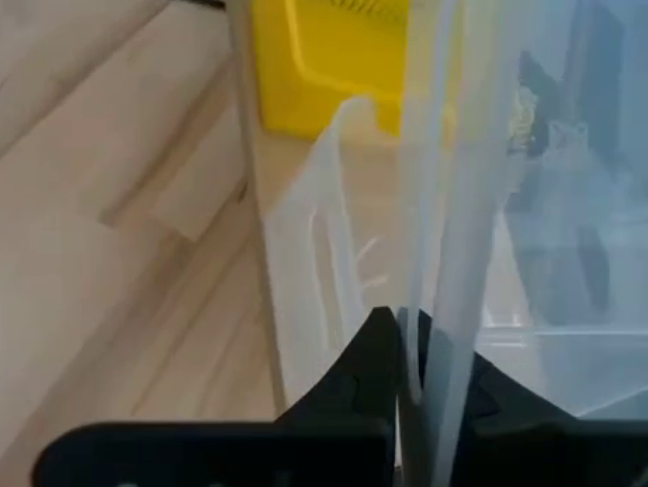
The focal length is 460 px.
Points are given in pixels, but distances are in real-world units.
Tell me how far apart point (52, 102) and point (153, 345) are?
19.2 cm

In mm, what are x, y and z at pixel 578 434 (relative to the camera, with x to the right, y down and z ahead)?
(20, 15, 34)

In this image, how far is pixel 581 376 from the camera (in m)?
0.203

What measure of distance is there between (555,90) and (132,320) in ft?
0.971

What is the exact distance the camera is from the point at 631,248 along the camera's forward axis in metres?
0.196

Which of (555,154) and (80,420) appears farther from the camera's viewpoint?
(80,420)

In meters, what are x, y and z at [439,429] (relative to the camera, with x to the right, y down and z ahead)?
(0.018, 0.030, 0.070)

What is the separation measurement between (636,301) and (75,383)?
32.6 centimetres

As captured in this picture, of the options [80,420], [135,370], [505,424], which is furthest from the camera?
[135,370]

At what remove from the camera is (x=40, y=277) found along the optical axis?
1.011 ft

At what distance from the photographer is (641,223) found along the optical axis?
0.631ft

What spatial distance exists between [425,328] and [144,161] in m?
0.330

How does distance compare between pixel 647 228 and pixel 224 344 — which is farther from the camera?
pixel 224 344

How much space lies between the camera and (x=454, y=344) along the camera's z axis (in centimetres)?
7.9

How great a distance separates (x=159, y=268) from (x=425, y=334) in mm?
296

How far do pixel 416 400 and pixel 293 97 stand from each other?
6.48 inches

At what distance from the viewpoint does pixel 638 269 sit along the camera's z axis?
19.9 cm

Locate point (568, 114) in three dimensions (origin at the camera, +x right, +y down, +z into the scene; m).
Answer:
(0.101, -0.053, 0.180)

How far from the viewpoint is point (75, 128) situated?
34.7cm

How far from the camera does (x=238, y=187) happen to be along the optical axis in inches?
15.71

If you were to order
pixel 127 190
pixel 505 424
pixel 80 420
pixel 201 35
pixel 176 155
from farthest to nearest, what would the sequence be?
pixel 201 35
pixel 176 155
pixel 127 190
pixel 80 420
pixel 505 424

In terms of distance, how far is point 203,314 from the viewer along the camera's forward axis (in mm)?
353

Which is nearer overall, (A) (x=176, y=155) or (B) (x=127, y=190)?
(B) (x=127, y=190)
